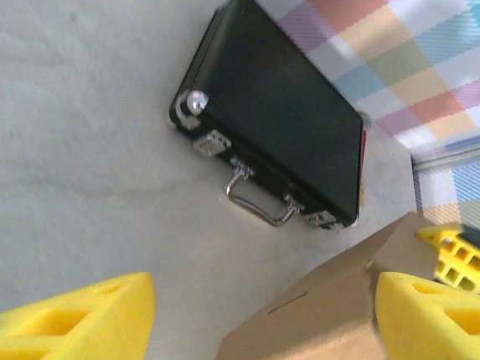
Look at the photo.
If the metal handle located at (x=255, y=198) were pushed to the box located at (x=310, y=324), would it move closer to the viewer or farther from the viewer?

closer

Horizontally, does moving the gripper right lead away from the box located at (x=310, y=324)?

no

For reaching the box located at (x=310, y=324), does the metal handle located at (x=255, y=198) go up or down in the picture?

down

